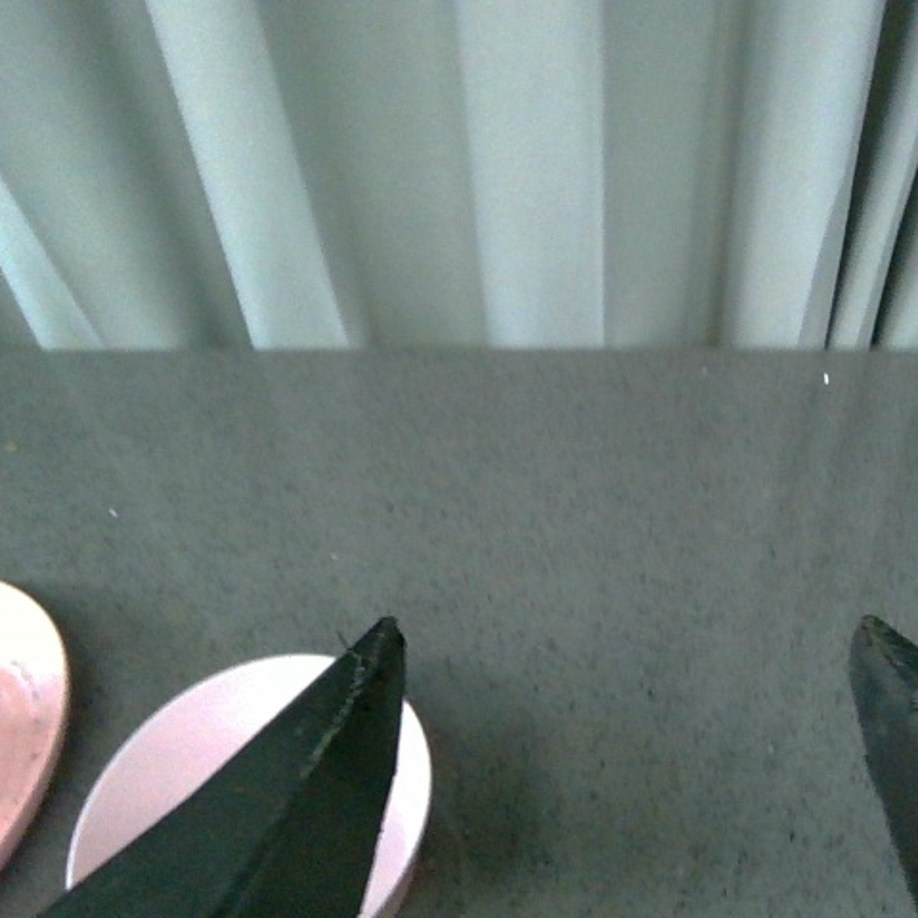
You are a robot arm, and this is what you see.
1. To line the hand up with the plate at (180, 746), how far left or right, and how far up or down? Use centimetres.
15.5 centimeters left, 17.0 centimeters down
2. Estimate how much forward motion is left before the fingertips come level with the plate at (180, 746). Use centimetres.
approx. 12.2 centimeters
